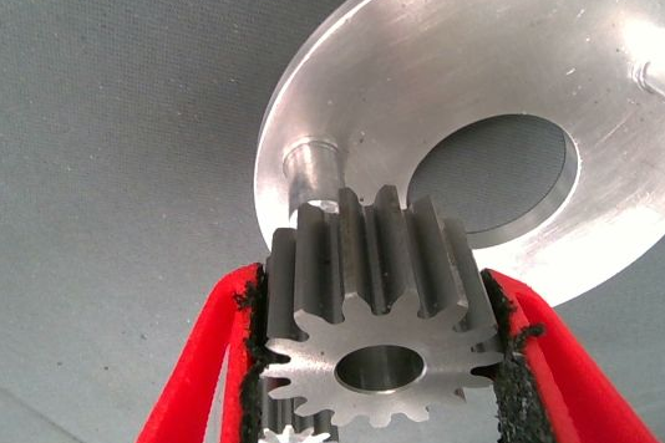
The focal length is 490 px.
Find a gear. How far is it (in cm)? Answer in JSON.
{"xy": [382, 324], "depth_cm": 7.4}
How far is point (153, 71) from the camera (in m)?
0.118
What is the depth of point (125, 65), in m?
0.116
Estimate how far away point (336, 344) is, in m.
0.077
